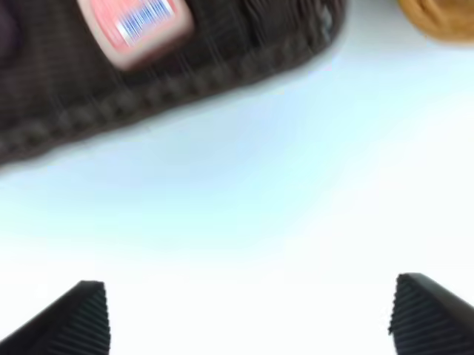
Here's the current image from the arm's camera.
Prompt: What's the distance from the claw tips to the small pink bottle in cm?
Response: 17.7

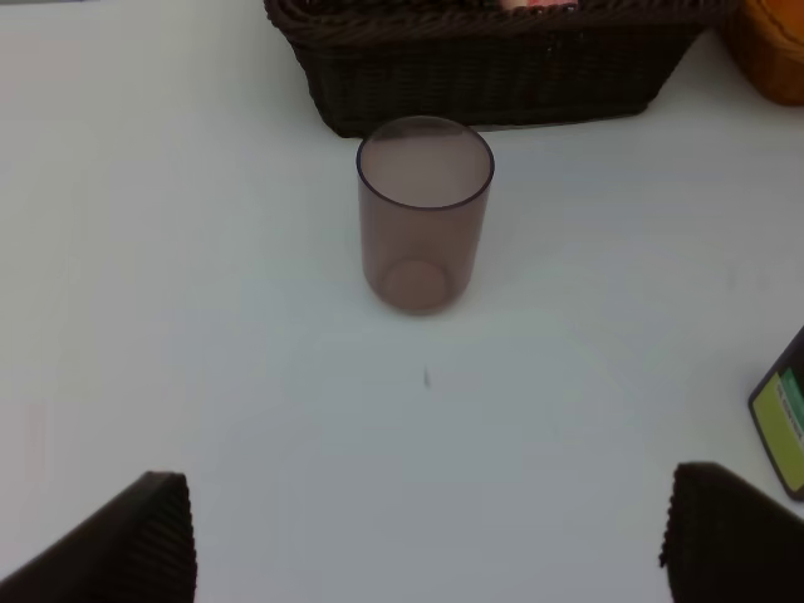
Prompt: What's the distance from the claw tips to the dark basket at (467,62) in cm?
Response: 39.6

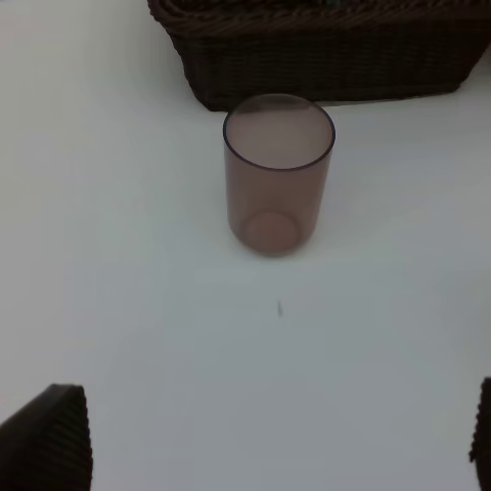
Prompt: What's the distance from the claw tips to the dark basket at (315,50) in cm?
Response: 39.6

